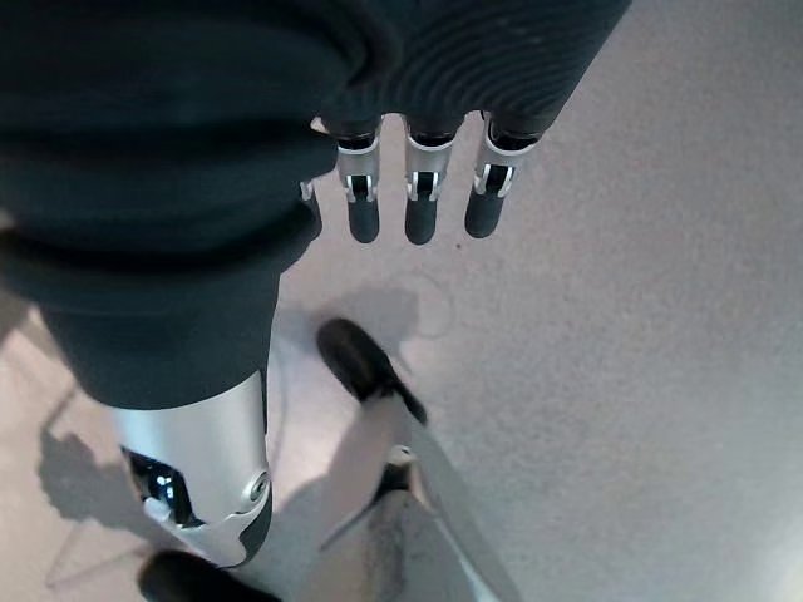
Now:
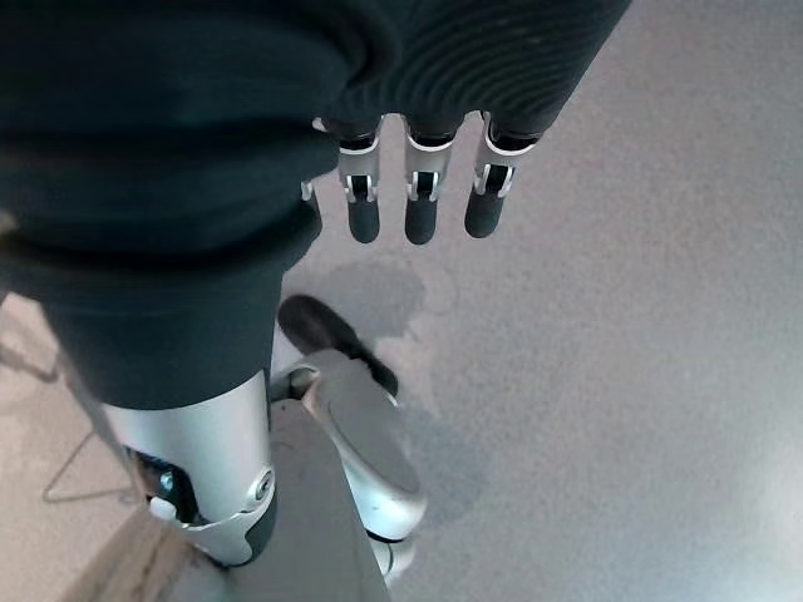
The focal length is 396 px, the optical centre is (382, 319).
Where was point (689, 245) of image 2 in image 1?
[730, 316]
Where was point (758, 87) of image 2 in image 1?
out of view
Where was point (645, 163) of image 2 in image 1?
[694, 231]
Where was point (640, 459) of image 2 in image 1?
[662, 527]
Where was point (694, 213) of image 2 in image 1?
[737, 286]
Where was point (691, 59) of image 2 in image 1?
[747, 138]
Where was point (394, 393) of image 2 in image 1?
[421, 426]
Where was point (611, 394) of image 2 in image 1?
[640, 456]
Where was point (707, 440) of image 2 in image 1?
[730, 515]
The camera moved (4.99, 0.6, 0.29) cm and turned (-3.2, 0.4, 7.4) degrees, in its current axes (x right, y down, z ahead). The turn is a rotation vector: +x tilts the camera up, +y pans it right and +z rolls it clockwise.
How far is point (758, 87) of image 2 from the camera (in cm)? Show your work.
Same point in image 1: out of view, so can't triangulate
Depth ≈ 56.2 cm
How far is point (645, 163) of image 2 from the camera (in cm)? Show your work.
Same point in image 1: (694, 231)
Lens distortion: small
With the camera's turn undone = (694, 231) rotated by (3.2, -0.4, -7.4) degrees = (679, 168)
Parallax in x = 679 - 645 = 34 px
Pixels from centre = 679 - 382 = 297 px
Depth = (focal length · move right - pixels from centre · move ahead) / parallax = (396 · 4.99 - 297 · 0.29) / 34 = (1976.04 - 86.13) / 34 = 1889.91 / 34 = 55.6 cm
